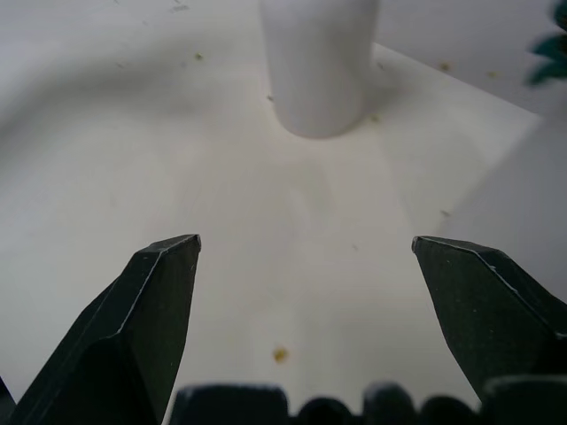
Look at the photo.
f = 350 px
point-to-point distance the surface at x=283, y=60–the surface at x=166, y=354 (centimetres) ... 21.8
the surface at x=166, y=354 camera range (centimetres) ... 7.2
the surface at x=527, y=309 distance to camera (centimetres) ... 6.1
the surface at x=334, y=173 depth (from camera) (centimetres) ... 27.7
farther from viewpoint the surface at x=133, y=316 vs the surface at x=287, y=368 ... surface at x=287, y=368
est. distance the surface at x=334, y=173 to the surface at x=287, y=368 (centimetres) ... 14.8
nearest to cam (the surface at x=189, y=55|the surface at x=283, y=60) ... surface at x=283, y=60
